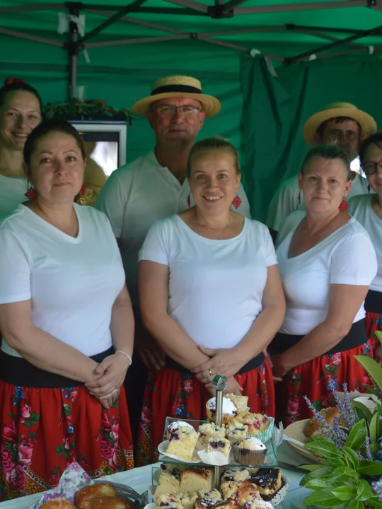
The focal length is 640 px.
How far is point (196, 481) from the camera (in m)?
1.361
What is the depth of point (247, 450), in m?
1.382
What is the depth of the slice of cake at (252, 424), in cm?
147.7
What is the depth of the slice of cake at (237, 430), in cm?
142.2
